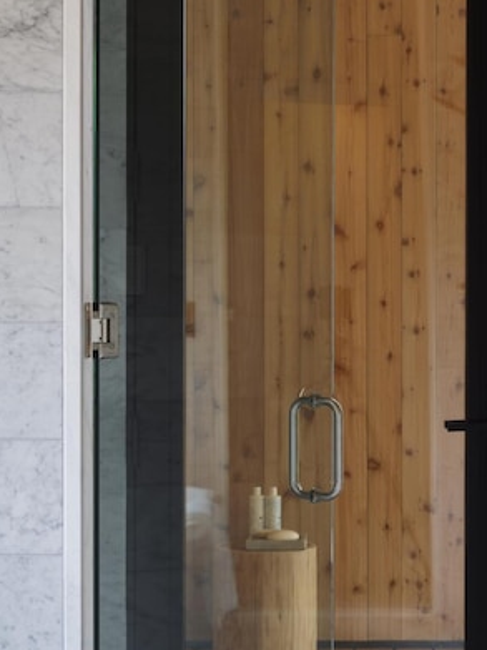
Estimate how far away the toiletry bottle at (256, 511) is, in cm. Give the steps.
Endpoints: (256, 486), (256, 536)
True size: about 10.6 cm
Apparent size = 536 - 486 = 50 px
Focal length: about 1490 px
Distance from the camera = focal length * true size / apparent size = 1490 * 10.6 / 50 = 315.9 cm
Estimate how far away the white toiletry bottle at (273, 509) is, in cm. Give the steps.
Endpoints: (273, 486), (273, 532)
True size: about 9.8 cm
Apparent size = 532 - 486 = 46 px
Distance from the camera = focal length * true size / apparent size = 1490 * 9.8 / 46 = 317.4 cm
